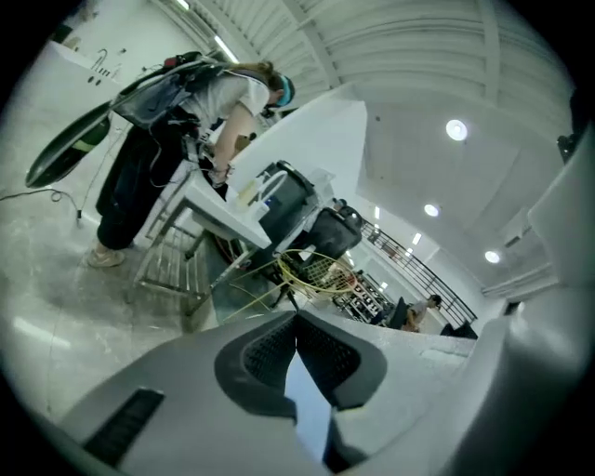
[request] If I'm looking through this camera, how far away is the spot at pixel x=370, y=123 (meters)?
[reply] 4.14 m
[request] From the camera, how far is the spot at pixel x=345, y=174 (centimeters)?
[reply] 306 cm
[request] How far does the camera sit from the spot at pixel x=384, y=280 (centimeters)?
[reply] 488 cm
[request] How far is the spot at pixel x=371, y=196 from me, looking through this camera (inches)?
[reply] 261 in
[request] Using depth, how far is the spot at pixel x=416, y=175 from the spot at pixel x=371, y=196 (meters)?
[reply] 2.68 m
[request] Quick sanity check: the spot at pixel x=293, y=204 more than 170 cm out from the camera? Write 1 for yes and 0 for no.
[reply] 0
